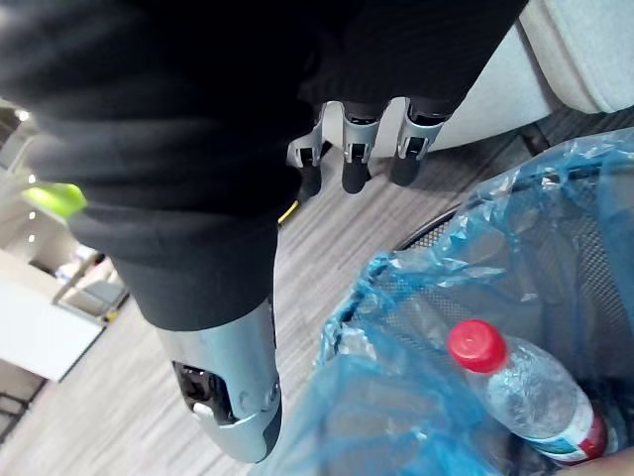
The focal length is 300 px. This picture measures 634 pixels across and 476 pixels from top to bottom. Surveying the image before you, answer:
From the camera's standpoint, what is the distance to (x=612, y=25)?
9.28 inches

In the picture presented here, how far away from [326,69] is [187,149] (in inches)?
1.34

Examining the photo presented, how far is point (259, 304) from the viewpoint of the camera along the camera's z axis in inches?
2.94

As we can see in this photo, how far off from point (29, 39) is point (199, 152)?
0.91 inches

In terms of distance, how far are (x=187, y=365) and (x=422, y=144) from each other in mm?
139

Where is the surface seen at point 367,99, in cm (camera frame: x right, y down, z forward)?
(1.5, -4.0, 8.0)

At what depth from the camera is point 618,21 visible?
0.236m

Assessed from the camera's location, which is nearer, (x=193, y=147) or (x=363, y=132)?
(x=193, y=147)

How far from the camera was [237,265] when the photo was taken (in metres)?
0.063

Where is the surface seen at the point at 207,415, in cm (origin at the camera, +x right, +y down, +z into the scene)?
(-2.8, 4.6, 8.3)

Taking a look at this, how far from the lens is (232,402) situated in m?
0.082

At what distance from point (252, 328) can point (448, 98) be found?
0.287 ft

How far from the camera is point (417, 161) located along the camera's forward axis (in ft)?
0.522

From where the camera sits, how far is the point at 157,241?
0.053m

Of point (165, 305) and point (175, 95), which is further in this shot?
point (165, 305)

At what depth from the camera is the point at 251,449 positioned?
0.281 ft

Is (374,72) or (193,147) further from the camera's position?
(374,72)
